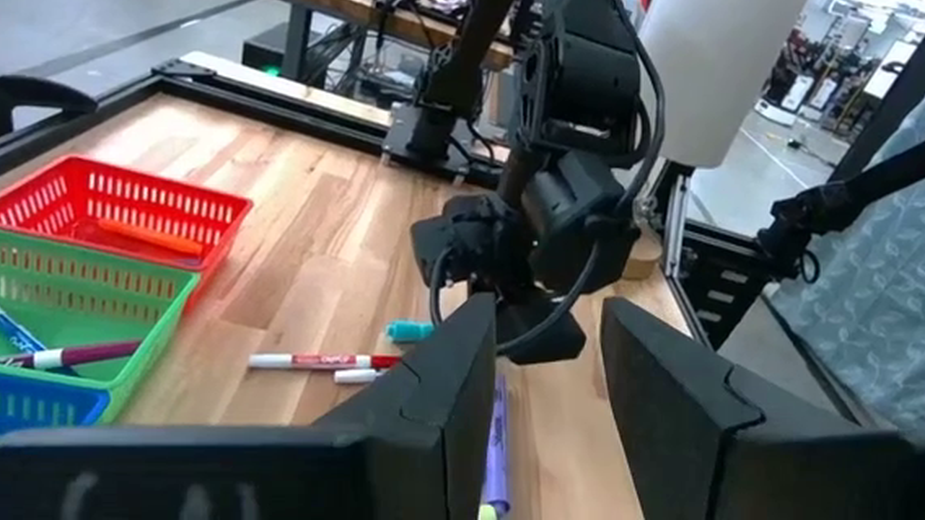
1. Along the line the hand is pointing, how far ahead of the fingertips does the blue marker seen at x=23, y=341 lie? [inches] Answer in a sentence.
That'd be 7.9 in.
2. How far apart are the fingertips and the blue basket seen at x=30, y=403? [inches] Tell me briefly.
Estimated at 12.9 in.
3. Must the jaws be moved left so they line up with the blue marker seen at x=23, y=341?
yes
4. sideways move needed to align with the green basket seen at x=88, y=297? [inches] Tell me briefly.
Probably 12.4 in left.
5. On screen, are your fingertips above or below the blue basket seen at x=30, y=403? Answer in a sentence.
The fingertips appear above the blue basket seen at x=30, y=403 in the 2D image.
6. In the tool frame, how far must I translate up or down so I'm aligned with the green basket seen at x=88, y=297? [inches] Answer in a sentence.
You'd move 4.7 in down.
